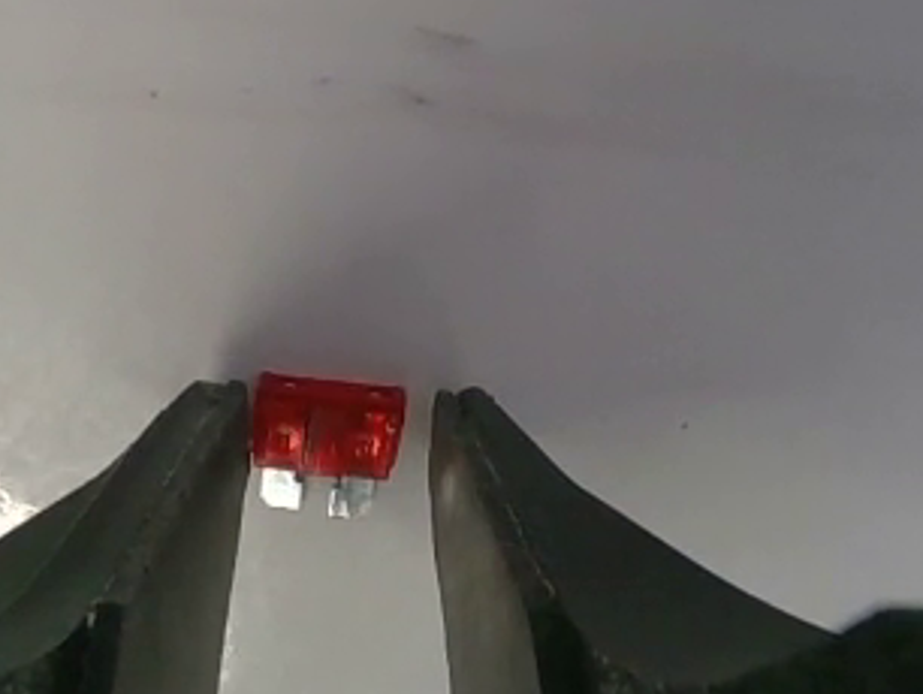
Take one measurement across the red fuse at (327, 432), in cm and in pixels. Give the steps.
Real size ≈ 1.3 cm
Edges: (321, 486), (333, 381)
Size in the image = √((333 - 321)² + (486 - 381)²) = 106 px
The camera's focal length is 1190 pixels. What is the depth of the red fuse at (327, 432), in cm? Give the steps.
Distance = focal length · real size / size in the image = 1190 · 1.3 / 106 = 14.6 cm
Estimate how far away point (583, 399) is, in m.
0.151
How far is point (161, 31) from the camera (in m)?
0.135
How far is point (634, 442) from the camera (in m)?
0.153
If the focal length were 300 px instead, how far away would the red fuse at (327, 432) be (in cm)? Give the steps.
Distance = focal length · real size / size in the image = 300 · 1.3 / 106 = 3.7 cm
